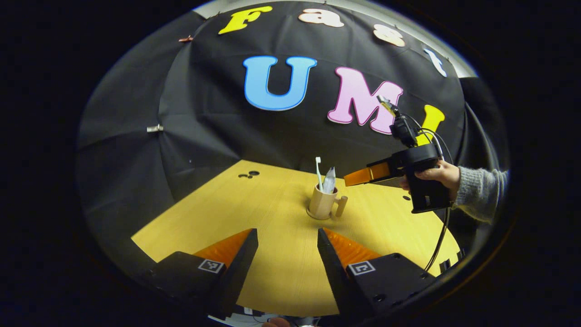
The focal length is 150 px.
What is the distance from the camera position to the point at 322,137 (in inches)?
26.11

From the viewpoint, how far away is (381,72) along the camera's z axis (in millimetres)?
441

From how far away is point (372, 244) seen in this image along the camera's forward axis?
0.318 meters

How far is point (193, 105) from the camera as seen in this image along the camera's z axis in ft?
1.862

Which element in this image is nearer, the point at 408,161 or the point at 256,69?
the point at 408,161

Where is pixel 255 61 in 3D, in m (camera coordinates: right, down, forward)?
(-0.159, -0.545, 0.485)

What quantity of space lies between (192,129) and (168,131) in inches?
5.60

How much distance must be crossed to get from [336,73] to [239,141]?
1.984 ft

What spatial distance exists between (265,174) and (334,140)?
0.382 m

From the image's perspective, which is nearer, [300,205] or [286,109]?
[300,205]

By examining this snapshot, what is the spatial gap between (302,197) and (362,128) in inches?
17.65

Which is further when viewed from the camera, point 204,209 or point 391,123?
point 391,123

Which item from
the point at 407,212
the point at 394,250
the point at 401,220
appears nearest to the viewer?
the point at 394,250

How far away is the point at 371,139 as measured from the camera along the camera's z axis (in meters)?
0.622

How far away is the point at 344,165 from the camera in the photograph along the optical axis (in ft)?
2.375

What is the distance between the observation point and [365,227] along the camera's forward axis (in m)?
0.394

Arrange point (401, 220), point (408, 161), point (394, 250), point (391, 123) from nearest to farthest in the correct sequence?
point (408, 161), point (394, 250), point (401, 220), point (391, 123)

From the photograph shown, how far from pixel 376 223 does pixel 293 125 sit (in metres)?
0.583

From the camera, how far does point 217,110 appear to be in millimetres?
606

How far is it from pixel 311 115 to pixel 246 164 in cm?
44.5

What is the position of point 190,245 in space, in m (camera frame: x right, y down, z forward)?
(-0.236, 0.211, 0.235)

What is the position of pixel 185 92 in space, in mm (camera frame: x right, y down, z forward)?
(-556, -445, 524)

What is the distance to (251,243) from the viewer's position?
0.122m
